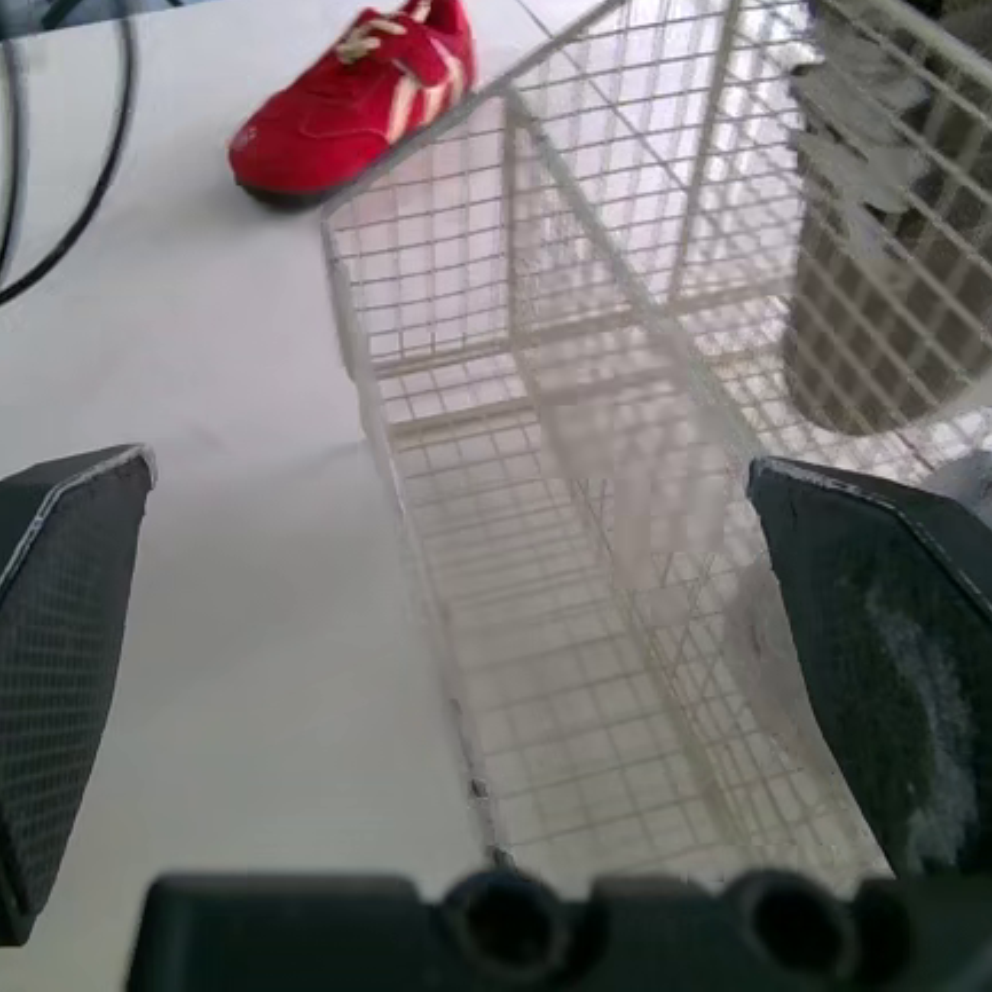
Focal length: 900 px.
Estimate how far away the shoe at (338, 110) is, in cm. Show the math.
Physical span: about 15.5 cm
Edge pixels: (239, 185), (465, 16)
Span in the image = sqrt((465 - 239)^2 + (185 - 16)^2) = 282 px
Depth = focal length * physical span / span in the image = 900 * 15.5 / 282 = 49.5 cm
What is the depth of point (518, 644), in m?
0.306
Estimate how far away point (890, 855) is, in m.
0.073
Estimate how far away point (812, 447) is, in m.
0.324
